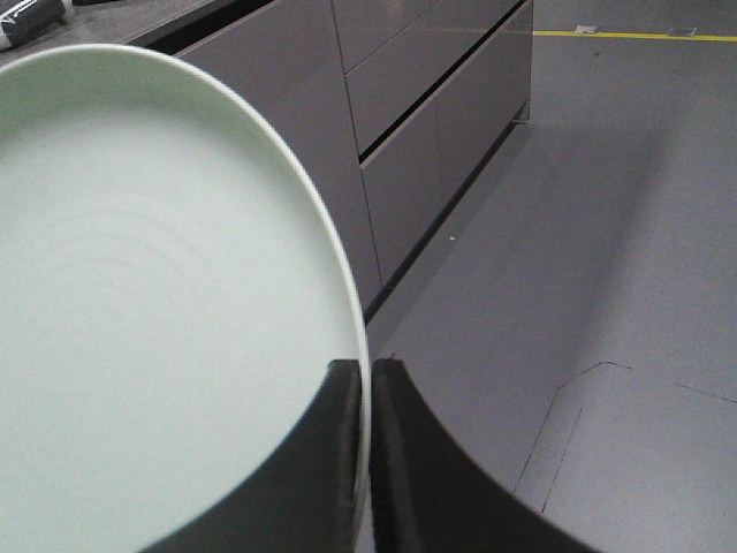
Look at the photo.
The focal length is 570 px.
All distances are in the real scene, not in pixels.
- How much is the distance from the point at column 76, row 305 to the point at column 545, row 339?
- Close to 1352 mm.
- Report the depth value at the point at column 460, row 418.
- That's 1258 mm.
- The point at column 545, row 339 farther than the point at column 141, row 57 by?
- 1251 mm farther.
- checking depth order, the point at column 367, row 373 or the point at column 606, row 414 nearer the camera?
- Going with the point at column 367, row 373.
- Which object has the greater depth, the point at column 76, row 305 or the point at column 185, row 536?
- The point at column 76, row 305 lies farther out.
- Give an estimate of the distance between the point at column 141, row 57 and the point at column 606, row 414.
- I get 1266 mm.
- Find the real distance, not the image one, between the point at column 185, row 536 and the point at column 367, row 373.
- Just about 52 mm.
